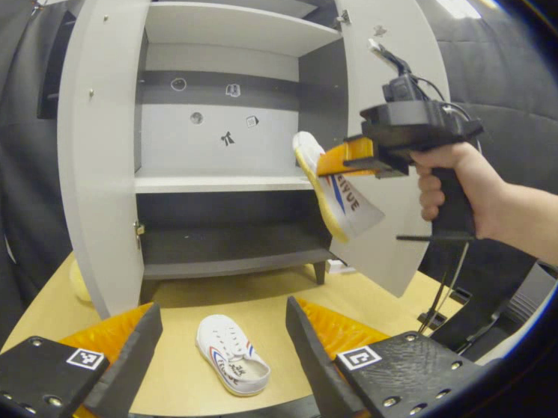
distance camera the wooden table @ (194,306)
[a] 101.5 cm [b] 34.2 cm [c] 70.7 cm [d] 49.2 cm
d
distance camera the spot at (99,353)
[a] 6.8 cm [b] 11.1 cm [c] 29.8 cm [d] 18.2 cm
a
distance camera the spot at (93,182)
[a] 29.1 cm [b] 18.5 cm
b
